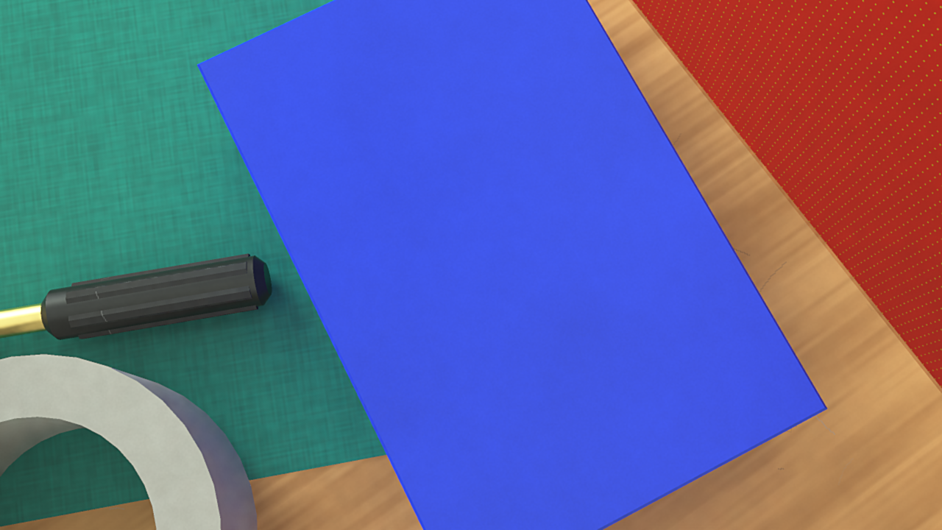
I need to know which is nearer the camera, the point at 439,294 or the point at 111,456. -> The point at 439,294
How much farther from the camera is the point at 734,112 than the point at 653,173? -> 800 millimetres
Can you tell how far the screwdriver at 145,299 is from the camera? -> 334 millimetres
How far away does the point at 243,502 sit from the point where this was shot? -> 322 millimetres
